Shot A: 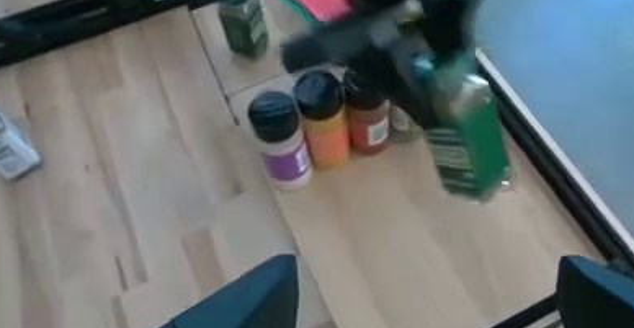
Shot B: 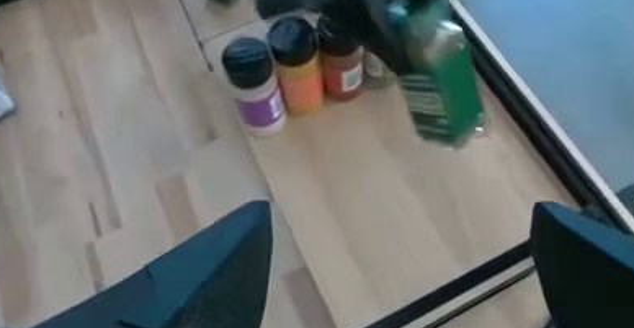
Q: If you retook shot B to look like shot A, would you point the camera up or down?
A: Up
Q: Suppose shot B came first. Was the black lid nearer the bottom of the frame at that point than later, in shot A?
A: No
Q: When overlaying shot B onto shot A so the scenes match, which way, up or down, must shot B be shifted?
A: Down
